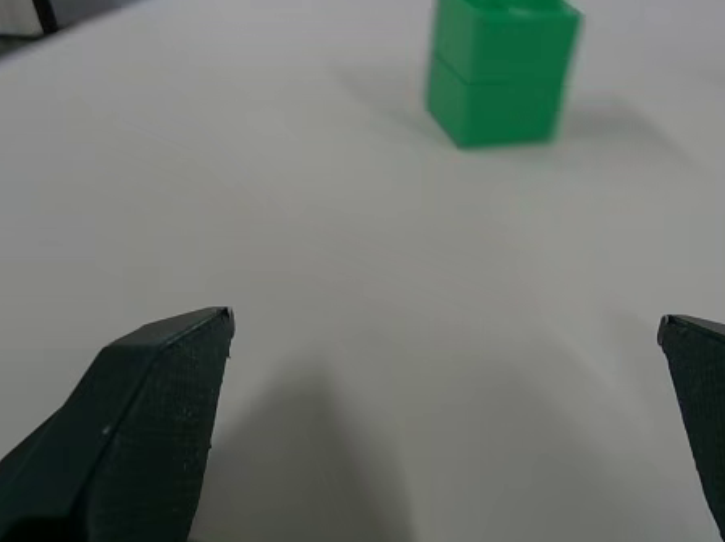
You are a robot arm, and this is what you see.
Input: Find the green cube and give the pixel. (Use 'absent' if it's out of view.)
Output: column 502, row 60
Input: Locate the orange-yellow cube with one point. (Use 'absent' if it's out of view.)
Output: absent
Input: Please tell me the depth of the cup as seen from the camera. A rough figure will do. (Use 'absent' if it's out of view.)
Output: absent
